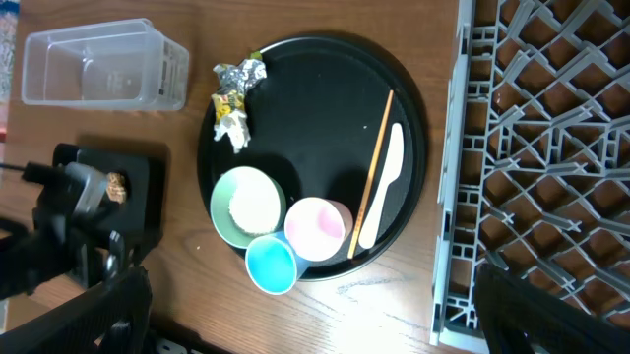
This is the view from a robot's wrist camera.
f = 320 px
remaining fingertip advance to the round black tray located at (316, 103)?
0.409 m in the pointing direction.
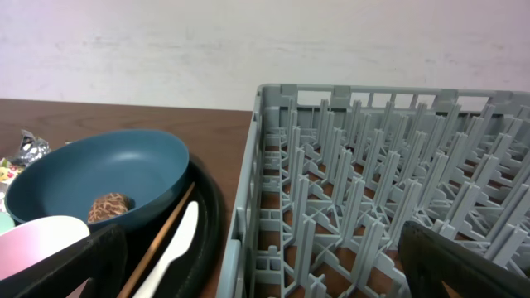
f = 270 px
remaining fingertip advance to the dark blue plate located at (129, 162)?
0.291 m in the pointing direction.
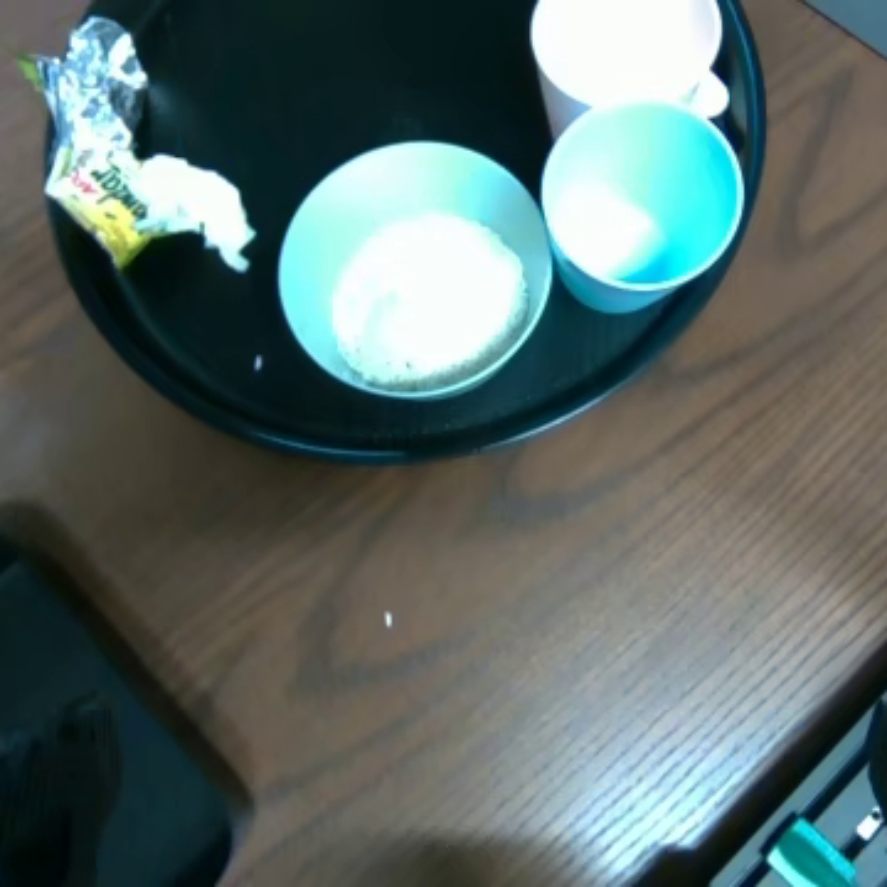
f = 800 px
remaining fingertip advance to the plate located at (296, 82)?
0.396 m in the pointing direction.
